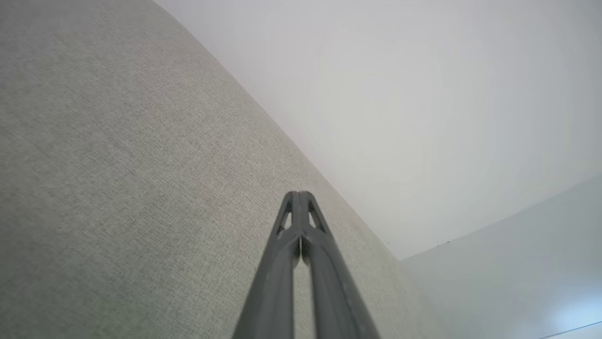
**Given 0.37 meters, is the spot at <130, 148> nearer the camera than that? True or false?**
true

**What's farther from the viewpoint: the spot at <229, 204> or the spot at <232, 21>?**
spot at <232, 21>

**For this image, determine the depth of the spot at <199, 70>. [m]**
0.342

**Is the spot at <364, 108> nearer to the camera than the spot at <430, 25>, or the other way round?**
spot at <430, 25>

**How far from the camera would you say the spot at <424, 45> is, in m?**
0.503

